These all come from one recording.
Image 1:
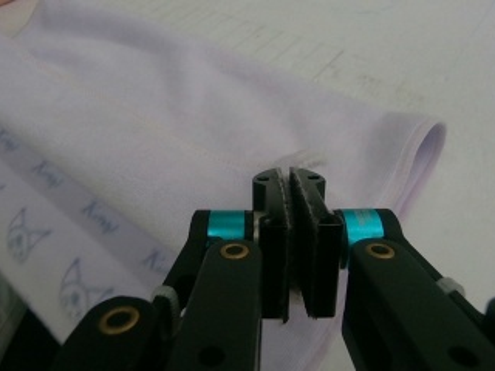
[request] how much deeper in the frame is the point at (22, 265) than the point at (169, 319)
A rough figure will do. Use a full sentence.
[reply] In this image, the point at (22, 265) is behind the point at (169, 319) by roughly 104 mm.
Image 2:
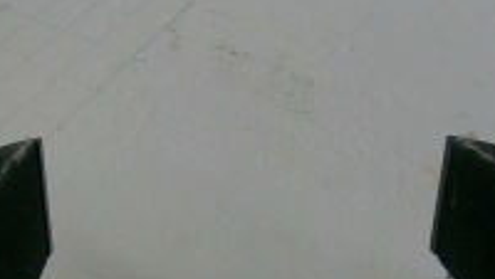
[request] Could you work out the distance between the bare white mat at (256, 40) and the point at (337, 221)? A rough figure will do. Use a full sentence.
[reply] Taking depth into account, the bare white mat at (256, 40) and the point at (337, 221) are 95 mm apart.
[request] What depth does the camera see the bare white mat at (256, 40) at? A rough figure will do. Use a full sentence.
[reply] In this image, the depth of the bare white mat at (256, 40) is roughly 234 mm.
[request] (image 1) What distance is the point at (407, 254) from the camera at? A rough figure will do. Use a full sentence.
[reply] The camera sees the point at (407, 254) at a depth of 68 mm.
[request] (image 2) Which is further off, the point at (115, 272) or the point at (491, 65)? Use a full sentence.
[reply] Checking the point at (115, 272) against the point at (491, 65), the farther from the camera turns out to be the point at (491, 65).
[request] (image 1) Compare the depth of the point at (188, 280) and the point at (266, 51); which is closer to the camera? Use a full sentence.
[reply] Depth-wise, of the point at (188, 280) and the point at (266, 51), the nearer is the point at (188, 280).
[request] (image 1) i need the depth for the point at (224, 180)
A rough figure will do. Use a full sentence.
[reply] The point at (224, 180) appears at a camera distance of 170 mm.
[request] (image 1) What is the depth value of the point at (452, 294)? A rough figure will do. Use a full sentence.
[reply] The point at (452, 294) sits 63 mm from the camera.
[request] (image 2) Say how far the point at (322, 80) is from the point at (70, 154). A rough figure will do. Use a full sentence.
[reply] The point at (322, 80) and the point at (70, 154) are 102 mm apart.
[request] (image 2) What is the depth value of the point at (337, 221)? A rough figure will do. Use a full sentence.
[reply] Measured from the camera, the point at (337, 221) is 173 mm away.
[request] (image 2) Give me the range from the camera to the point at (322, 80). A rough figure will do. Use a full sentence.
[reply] The point at (322, 80) lies at roughly 218 mm from the camera.
